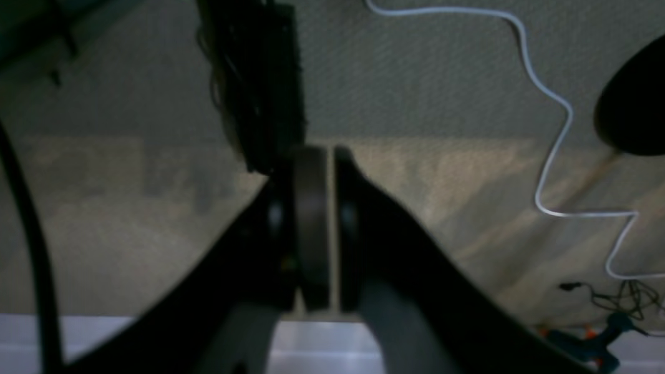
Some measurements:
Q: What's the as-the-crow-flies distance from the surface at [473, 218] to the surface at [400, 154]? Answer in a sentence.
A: In the real scene, the surface at [473, 218] and the surface at [400, 154] are separated by 0.226 m, point to point.
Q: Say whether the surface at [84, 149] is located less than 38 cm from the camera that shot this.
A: no
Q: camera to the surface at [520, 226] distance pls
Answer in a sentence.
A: The camera sees the surface at [520, 226] at a depth of 0.800 m.
